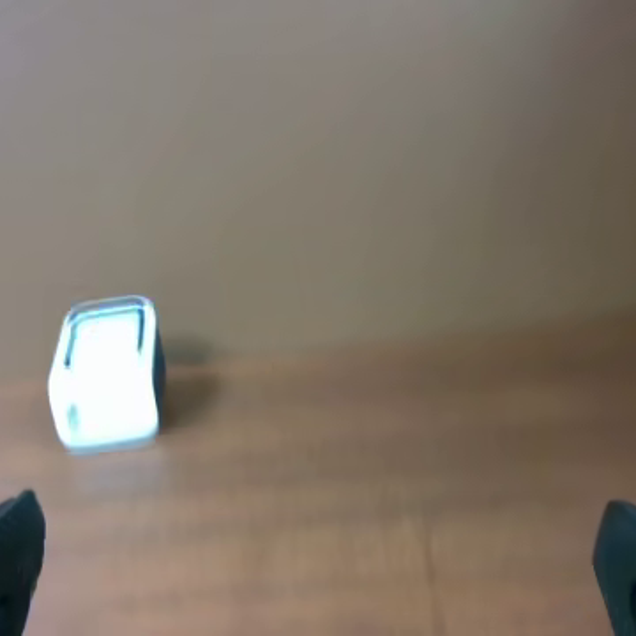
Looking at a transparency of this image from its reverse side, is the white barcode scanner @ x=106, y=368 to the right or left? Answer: right
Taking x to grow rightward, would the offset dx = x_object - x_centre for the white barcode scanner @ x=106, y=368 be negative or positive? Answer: negative
